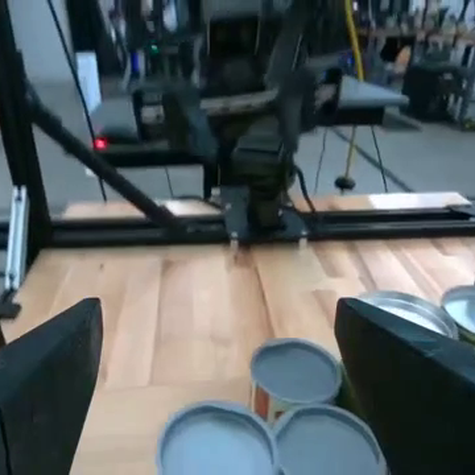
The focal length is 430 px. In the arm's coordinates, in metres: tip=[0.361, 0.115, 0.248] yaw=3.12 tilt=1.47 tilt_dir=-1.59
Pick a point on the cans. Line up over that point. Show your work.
Cans: at (294, 370)
Going straight down, the gripper lands: below the picture
Offset right in the picture ≈ 0.065 m
Offset up in the picture ≈ 0.146 m
Picture right, in the arm's axes = (cos(yaw), sin(yaw)) = (cos(3.12), sin(3.12)) = (-1.000, 0.022)
Picture up, in the arm's axes = (-sin(yaw), cos(yaw)) = (-0.022, -1.000)
Move = offset right * picture right + offset up * picture up = 0.065 * (-1.000, 0.022) + 0.146 * (-0.022, -1.000) = (-0.068, -0.145) m
New position = tip + move = (0.361, 0.115) + (-0.068, -0.145) = (0.293, -0.030) m
Distance to move = sqrt((-0.068)^2 + (-0.145)^2) = 0.160 m
Lined up before the move (within 0.02 m)? 0.160 >= 0.02, so no
